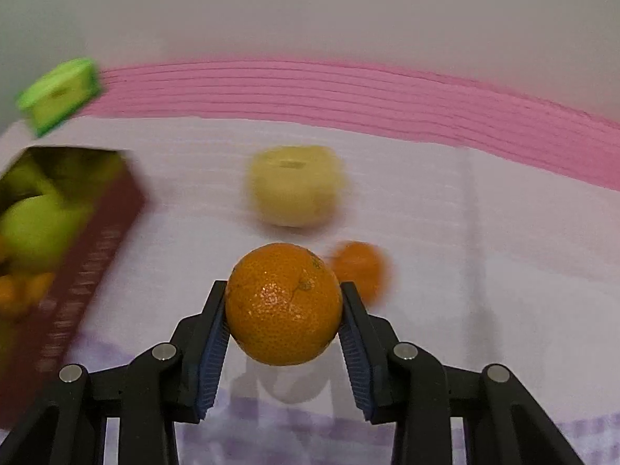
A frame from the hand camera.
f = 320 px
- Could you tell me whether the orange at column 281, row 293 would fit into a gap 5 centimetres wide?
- yes
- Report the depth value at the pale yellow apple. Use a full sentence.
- The camera's distance to the pale yellow apple comes out to 20.2 centimetres.
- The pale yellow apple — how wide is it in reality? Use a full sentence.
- The width across the pale yellow apple works out to 6.6 centimetres.
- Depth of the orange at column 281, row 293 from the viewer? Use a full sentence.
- Seen from the camera, the orange at column 281, row 293 lies at a depth of 9.8 centimetres.
